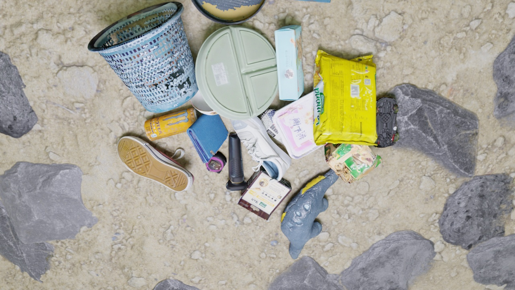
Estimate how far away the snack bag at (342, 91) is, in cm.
91.4
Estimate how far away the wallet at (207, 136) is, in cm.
97.0
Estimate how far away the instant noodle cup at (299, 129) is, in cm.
97.0
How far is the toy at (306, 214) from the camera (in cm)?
111.6
